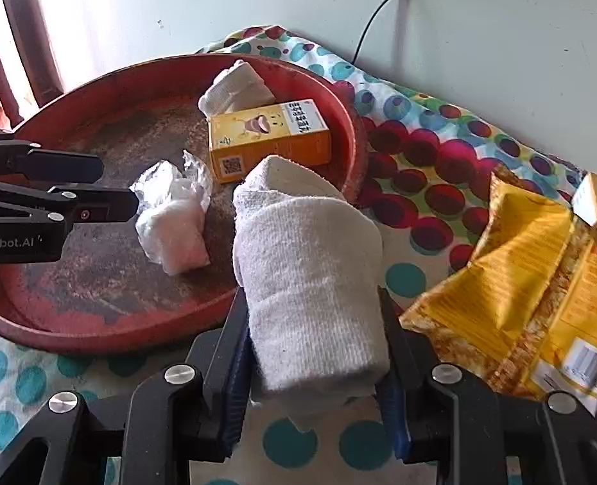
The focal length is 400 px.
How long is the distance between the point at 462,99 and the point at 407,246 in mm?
180

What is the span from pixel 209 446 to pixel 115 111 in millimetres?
391

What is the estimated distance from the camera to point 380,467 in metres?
0.154

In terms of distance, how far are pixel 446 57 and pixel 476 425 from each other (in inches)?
14.00

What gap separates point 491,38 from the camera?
0.936ft

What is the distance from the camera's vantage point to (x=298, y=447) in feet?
0.536

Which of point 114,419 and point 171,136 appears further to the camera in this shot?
point 171,136

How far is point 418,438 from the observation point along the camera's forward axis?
0.213 ft

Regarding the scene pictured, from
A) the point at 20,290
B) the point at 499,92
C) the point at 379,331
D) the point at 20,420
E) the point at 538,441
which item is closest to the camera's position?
the point at 538,441

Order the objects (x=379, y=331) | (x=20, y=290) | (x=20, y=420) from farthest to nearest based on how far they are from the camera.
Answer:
(x=20, y=290) > (x=20, y=420) > (x=379, y=331)

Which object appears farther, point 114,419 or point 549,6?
point 549,6

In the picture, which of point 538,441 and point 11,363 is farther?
point 11,363

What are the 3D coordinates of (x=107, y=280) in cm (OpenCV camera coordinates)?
(-12.7, 2.8, 23.9)

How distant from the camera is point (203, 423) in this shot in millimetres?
70

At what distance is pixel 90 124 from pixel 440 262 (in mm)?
357

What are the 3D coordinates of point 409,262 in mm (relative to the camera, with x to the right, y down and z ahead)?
(76, 15, 263)

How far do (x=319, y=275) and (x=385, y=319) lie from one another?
2.1 centimetres

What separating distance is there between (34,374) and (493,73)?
42.3 centimetres

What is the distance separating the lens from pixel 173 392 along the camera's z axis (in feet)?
0.238

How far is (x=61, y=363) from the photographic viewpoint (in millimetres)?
180

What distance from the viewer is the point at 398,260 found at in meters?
0.264

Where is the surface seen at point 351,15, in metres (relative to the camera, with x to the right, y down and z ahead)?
(0.055, -0.237, 0.358)

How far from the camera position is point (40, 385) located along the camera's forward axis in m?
0.171
